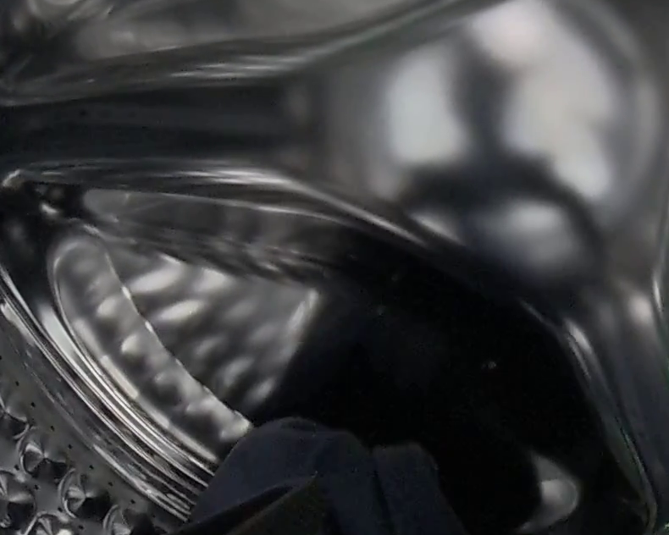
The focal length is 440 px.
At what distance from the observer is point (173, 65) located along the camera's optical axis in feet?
0.469

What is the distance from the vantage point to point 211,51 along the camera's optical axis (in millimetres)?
136

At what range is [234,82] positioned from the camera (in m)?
0.136

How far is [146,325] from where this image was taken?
20.4cm

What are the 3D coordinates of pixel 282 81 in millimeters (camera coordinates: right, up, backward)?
(-18, 54, -131)

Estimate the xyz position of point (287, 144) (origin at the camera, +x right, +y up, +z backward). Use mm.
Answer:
(-16, 37, -140)

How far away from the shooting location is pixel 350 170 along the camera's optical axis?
136 millimetres

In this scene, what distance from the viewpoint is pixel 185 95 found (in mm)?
144

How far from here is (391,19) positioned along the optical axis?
0.114 meters

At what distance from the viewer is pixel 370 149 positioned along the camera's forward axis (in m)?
0.131

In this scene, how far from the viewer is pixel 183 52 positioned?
140 mm

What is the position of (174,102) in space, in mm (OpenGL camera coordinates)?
(-55, 52, -147)
